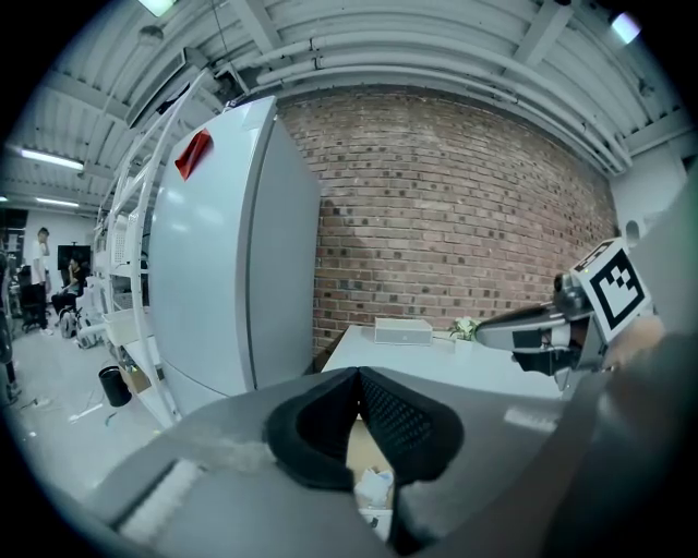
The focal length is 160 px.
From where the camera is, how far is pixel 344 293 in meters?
0.888

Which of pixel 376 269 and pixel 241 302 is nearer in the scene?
pixel 241 302

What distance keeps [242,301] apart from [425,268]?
81.1cm

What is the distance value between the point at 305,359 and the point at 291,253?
1.756 feet

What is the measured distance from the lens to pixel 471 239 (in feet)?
2.550

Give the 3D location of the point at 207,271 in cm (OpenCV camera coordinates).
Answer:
(-34.2, -2.8, 31.3)

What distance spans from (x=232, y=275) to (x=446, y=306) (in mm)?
934

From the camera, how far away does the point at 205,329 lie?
0.325m

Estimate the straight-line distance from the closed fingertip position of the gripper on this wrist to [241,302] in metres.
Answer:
0.342

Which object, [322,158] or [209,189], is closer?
[209,189]

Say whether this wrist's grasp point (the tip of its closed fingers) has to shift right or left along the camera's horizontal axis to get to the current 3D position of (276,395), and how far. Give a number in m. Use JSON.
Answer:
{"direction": "left", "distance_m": 0.042}

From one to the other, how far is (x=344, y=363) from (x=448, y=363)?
365 mm

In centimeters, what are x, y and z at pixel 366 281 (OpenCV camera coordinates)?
(7.5, -1.0, 86.8)

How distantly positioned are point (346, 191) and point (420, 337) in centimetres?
83.3

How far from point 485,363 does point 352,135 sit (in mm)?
1348

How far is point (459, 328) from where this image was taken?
535 mm

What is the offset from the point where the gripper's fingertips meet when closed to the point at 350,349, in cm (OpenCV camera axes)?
(-1.7, 19.8, 49.4)

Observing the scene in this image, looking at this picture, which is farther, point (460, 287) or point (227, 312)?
point (460, 287)

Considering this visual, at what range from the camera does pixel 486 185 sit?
73.5 cm

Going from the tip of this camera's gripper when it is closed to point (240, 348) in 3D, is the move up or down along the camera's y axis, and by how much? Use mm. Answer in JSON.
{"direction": "down", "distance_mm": 98}

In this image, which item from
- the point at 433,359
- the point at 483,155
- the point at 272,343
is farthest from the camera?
the point at 483,155

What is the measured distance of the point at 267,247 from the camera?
428 mm

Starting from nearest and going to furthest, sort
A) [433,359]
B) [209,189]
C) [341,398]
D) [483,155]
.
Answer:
[341,398]
[209,189]
[433,359]
[483,155]

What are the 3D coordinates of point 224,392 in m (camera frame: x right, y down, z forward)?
(-0.355, 0.302, 0.334)

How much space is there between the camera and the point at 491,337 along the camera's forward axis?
0.149 meters

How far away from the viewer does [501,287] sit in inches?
30.25

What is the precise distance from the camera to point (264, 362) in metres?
0.428
